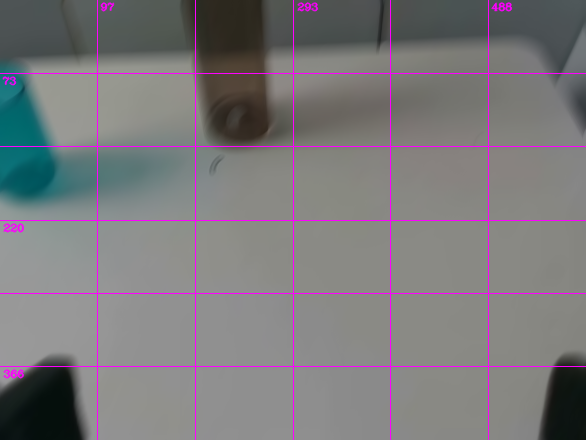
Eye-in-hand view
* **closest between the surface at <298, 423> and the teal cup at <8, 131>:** The surface at <298, 423>.
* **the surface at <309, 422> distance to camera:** 38.3 cm.
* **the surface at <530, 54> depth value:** 66.5 cm.
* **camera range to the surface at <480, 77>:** 63.7 cm.
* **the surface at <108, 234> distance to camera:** 48.8 cm.
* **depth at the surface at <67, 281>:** 45.6 cm.
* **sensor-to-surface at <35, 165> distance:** 50.2 cm.
